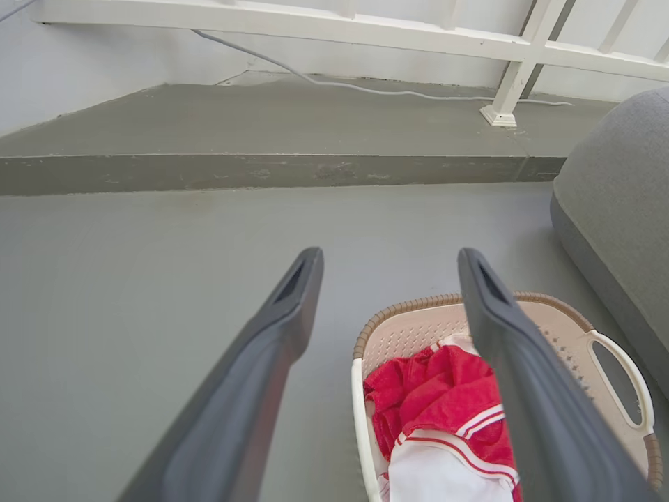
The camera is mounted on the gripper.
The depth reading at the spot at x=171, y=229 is 21.9 inches.
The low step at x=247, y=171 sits 23.5 inches from the camera.
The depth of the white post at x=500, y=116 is 28.5 inches.
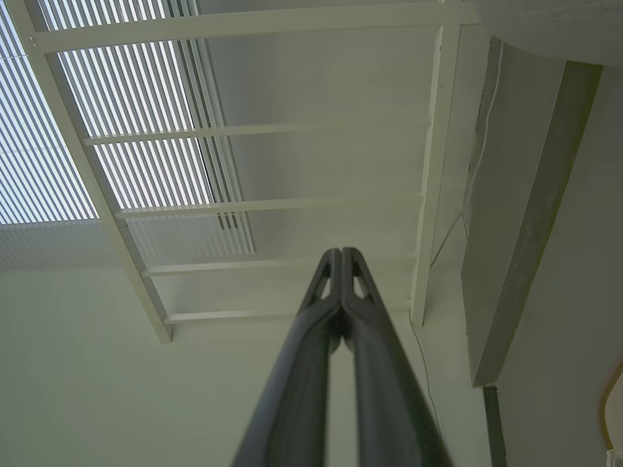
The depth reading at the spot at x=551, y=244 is 25.7 inches.
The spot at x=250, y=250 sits 43.2 inches from the camera.
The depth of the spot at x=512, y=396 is 33.6 inches.
